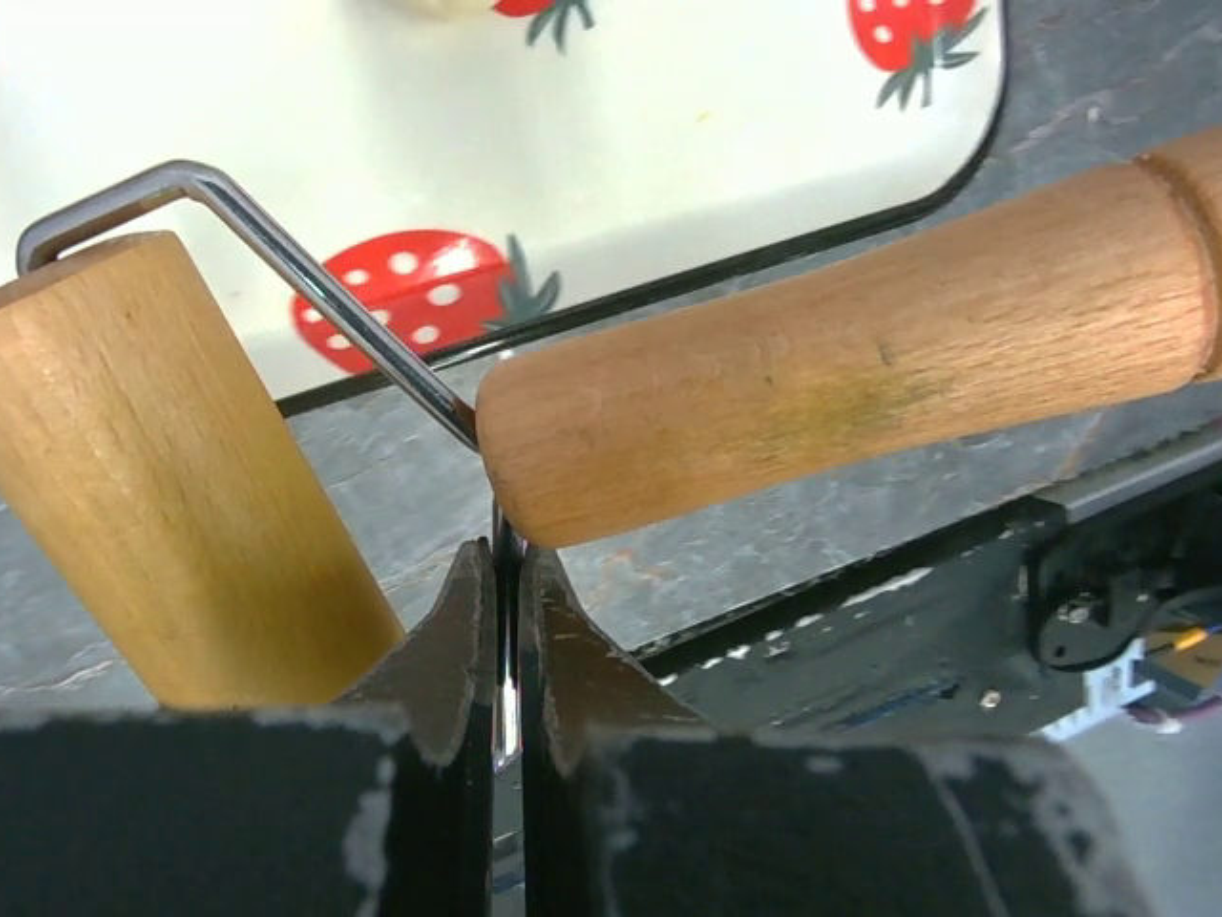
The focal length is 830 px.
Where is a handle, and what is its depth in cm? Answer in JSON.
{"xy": [1119, 287], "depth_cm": 8.9}
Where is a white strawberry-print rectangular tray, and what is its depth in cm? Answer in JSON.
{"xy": [518, 153], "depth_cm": 25.2}
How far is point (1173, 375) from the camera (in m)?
0.094
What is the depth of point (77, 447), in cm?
10.9
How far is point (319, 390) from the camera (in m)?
0.240
